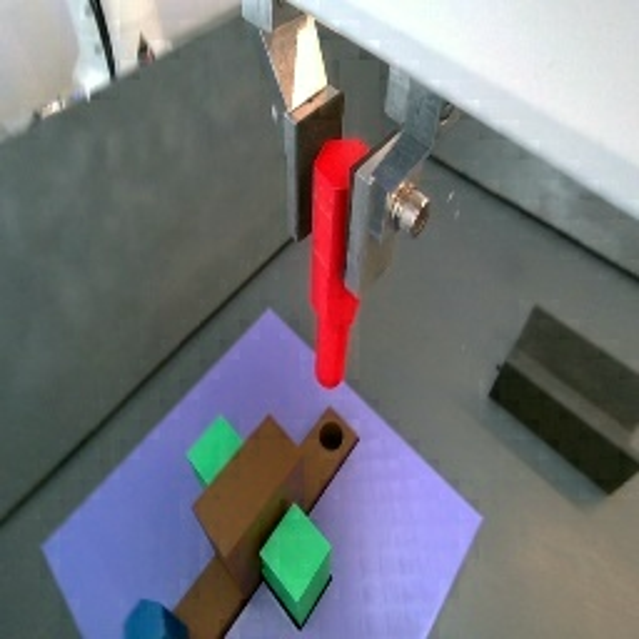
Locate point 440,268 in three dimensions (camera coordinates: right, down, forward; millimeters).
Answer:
(160, -50, 487)

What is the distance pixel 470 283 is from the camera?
0.474 meters

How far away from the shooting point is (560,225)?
1.671 ft

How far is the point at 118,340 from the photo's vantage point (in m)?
0.392

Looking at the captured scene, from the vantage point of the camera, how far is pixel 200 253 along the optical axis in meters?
0.439

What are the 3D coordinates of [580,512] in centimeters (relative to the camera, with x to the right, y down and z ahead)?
(23.7, 12.6, 34.1)

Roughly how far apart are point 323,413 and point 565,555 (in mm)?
222

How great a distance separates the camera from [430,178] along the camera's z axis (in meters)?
0.575

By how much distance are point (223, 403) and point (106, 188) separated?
206mm

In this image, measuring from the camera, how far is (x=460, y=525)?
28.5 centimetres

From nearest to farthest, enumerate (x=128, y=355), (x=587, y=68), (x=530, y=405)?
1. (x=587, y=68)
2. (x=530, y=405)
3. (x=128, y=355)

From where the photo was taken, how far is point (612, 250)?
1.578 ft

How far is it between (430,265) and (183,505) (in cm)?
35.1

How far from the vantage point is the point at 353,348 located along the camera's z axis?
0.429 metres

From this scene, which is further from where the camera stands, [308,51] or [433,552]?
[433,552]

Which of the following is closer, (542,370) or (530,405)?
(530,405)

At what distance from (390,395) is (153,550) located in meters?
0.239

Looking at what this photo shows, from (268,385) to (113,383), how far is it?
167 mm

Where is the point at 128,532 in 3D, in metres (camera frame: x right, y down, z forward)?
(-0.134, 0.116, 0.284)

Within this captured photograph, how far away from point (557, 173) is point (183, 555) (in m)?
0.550

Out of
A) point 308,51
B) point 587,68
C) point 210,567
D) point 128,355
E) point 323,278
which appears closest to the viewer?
point 587,68

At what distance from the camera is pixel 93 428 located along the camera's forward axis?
379 millimetres

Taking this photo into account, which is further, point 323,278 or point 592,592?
point 592,592
